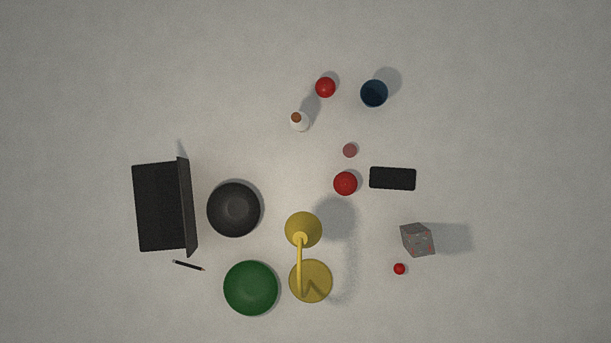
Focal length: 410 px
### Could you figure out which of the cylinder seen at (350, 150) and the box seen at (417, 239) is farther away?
the cylinder

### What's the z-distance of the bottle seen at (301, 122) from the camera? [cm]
126 centimeters

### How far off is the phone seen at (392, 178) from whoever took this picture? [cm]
141 centimeters

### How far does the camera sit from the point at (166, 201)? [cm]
148 centimeters

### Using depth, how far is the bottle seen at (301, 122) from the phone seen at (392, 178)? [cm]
39 centimeters

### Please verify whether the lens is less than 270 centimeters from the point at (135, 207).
yes

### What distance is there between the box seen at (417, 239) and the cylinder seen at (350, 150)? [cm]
38 centimeters

